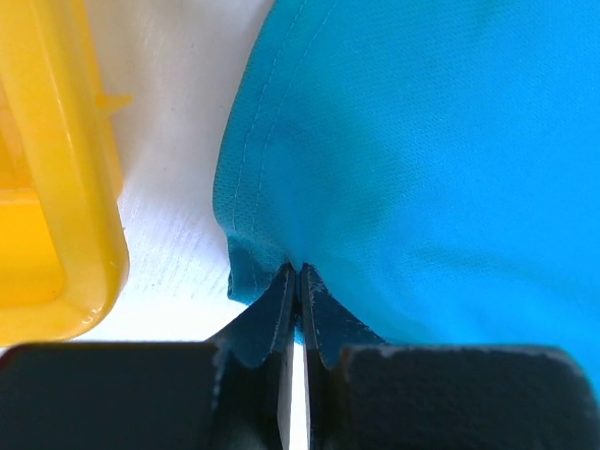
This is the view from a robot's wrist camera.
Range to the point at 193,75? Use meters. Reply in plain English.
From where the picture was taken, the point at 193,75 is about 0.129 m away.
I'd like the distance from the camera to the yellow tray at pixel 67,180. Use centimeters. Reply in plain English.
The z-distance from the camera to the yellow tray at pixel 67,180 is 8.1 cm.
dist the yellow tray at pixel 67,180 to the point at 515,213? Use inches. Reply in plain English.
Going straight from the yellow tray at pixel 67,180 to the point at 515,213 covers 5.9 in.
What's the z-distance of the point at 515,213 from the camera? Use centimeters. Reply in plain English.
The z-distance from the camera to the point at 515,213 is 15.3 cm.
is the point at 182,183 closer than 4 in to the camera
No
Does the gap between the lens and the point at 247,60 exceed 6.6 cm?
Yes
